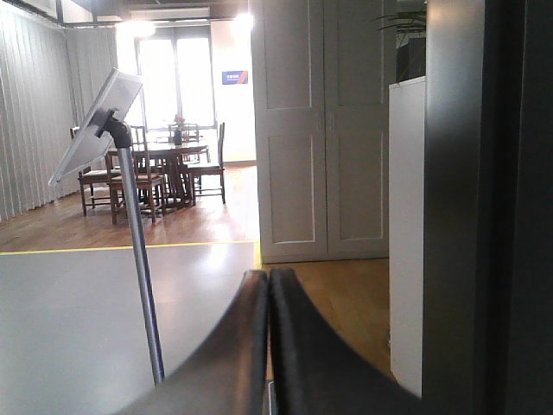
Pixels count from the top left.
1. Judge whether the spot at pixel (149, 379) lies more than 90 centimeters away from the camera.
yes
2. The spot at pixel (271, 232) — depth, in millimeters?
3261 millimeters
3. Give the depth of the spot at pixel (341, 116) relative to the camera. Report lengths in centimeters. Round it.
307 centimeters
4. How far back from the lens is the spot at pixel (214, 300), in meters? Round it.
2.63 meters
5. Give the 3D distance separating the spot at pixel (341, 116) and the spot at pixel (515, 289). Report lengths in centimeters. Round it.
285 centimeters
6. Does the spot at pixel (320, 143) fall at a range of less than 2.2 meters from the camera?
no
